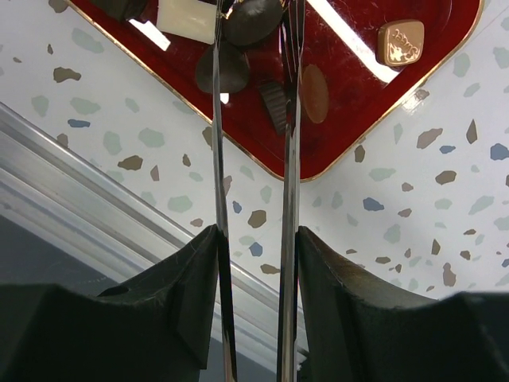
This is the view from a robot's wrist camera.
[request] Is the hand placed to the right of the cream-white bar at (189, 19)? Return a boolean.
[reply] True
[request] For the red tray at (367, 89), the stationary target, which direction must the cream-white bar at (189, 19) be moved horizontally in the image?
[reply] Right
[request] As seen in the picture, which way should the gripper move horizontally to close the gap between itself and the long metal tweezers at (292, 28)?
[reply] Right
